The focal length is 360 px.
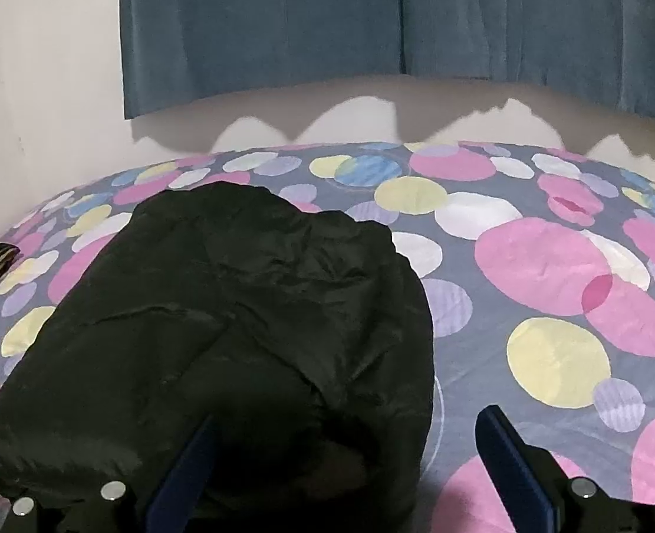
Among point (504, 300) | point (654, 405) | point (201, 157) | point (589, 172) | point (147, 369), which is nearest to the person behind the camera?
point (147, 369)

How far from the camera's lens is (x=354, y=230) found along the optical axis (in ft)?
0.82

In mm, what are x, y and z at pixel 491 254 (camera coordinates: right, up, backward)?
(170, 16, -357)

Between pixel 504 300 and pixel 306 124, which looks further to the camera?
pixel 306 124

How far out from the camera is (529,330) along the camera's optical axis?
0.26 m

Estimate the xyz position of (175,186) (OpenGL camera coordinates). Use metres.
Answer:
(-0.267, 0.147, -0.600)

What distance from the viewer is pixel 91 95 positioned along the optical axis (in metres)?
0.74

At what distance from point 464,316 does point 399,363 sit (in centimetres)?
12.0

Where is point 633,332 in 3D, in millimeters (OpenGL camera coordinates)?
(274, -47, -240)

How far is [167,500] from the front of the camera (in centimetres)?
6.5

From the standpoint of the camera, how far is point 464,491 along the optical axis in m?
0.17

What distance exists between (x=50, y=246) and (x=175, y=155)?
1.325 ft

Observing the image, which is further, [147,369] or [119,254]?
[119,254]

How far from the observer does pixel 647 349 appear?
221 mm

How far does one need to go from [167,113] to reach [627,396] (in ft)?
3.15

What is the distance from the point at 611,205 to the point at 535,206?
0.544 feet

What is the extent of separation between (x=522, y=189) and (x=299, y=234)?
1.289 feet

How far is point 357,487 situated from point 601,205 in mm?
547

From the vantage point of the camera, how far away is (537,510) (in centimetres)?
5.7

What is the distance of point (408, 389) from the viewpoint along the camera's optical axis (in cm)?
18.3

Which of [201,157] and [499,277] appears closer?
[499,277]

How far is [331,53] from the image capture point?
612 mm

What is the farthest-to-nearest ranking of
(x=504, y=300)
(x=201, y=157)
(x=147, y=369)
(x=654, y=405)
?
(x=201, y=157) > (x=504, y=300) > (x=654, y=405) > (x=147, y=369)
